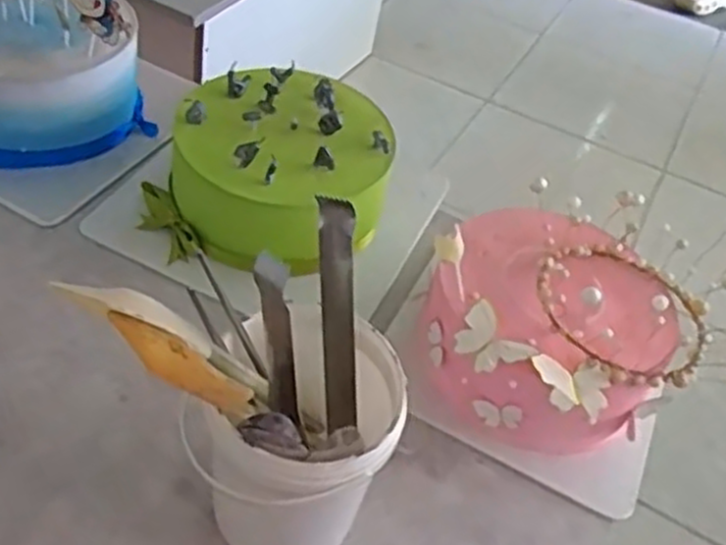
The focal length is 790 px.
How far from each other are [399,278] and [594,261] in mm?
167

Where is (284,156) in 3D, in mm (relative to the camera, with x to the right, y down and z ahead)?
(-65, -95, 637)

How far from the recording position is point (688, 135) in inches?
70.20

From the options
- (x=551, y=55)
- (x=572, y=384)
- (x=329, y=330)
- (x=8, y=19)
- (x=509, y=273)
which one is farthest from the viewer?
(x=551, y=55)

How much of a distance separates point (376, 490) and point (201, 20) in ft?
2.465

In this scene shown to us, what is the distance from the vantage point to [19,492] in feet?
1.700

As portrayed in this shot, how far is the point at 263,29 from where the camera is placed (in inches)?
49.25

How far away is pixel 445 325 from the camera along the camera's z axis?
599 mm

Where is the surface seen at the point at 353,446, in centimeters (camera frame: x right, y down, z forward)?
(-0.6, 8.9, 42.3)

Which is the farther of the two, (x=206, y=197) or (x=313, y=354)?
(x=206, y=197)

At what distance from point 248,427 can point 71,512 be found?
0.581 feet

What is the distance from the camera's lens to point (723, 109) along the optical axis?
191.3 centimetres

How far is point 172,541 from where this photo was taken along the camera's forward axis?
51.7 cm

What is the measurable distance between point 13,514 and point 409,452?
27.2 cm

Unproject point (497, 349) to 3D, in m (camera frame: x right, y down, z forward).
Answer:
(0.091, 0.051, 0.560)

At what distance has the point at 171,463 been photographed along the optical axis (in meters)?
0.548

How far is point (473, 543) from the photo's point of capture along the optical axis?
0.557 metres

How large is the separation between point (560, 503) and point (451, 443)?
0.083 meters

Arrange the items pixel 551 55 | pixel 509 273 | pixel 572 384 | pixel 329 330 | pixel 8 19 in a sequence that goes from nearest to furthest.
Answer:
pixel 329 330, pixel 572 384, pixel 509 273, pixel 8 19, pixel 551 55

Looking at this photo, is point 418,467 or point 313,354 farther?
point 418,467

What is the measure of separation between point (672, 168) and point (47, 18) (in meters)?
1.376

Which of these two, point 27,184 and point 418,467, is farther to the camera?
point 27,184

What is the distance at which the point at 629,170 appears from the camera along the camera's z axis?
1689mm
